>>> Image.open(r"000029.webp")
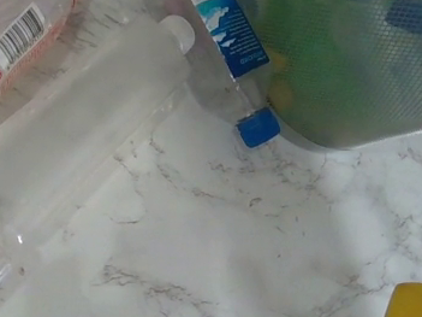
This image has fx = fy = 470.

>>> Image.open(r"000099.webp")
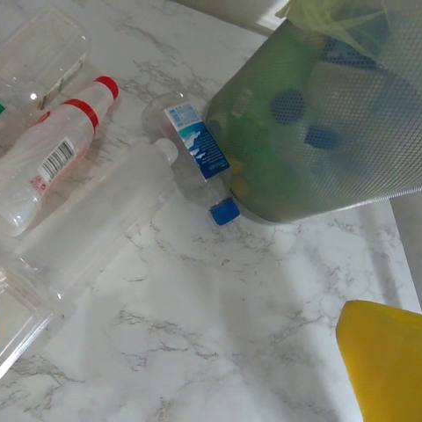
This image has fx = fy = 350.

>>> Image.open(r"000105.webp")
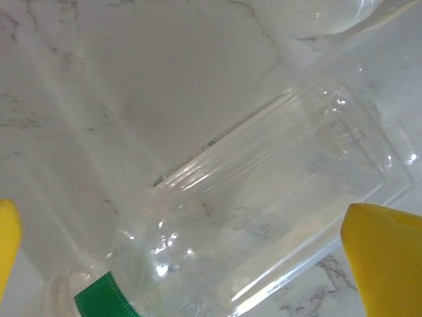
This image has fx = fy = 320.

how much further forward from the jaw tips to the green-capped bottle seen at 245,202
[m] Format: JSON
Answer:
{"answer_m": 0.060}
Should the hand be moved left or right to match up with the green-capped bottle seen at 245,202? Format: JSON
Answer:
{"answer": "right"}
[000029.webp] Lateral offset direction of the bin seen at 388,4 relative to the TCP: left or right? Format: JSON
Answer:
{"answer": "right"}
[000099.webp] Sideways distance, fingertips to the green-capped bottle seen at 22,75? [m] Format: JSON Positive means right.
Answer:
{"right_m": -0.131}
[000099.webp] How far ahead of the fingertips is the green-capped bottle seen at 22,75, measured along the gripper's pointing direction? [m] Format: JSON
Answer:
{"answer_m": 0.258}
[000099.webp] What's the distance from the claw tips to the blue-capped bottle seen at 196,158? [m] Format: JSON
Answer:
{"answer_m": 0.298}
